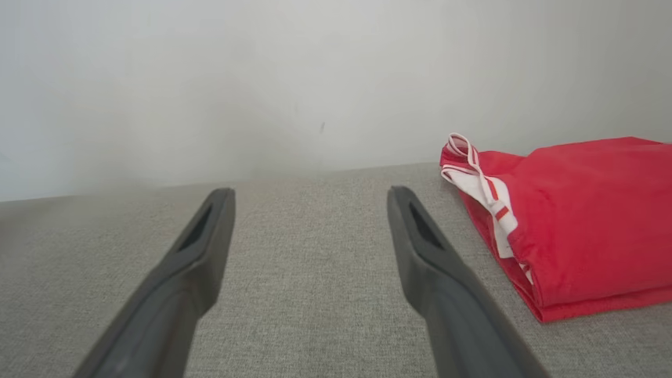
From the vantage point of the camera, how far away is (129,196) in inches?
16.58

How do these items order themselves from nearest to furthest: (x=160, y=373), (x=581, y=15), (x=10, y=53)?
(x=160, y=373) < (x=581, y=15) < (x=10, y=53)

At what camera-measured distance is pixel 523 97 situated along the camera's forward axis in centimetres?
48.2

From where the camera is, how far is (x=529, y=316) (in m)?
0.212

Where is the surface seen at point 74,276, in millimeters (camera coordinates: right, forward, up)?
(-199, 289, -67)

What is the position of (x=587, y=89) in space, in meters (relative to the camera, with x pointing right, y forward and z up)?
(0.310, 0.469, 0.123)

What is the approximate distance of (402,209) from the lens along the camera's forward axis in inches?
3.85

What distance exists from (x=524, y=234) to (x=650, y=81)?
0.398 meters

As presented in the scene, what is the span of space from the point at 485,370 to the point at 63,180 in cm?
72.5

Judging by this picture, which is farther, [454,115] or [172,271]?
[454,115]

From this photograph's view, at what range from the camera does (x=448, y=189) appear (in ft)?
1.099

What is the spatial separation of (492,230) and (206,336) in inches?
7.19

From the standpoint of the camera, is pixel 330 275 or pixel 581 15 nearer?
pixel 330 275

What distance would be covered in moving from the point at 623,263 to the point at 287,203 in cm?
24.3

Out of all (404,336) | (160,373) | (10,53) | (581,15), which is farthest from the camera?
(10,53)

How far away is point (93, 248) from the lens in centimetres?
32.1

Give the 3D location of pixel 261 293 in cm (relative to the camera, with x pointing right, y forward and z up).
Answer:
(-4.7, 24.9, -6.5)

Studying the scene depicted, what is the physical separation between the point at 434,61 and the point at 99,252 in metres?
0.411

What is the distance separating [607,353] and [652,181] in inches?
4.99

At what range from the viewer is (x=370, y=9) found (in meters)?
0.446

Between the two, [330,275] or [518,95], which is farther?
[518,95]

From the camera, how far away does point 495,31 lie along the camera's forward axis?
1.467 feet

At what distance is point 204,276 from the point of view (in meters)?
0.084
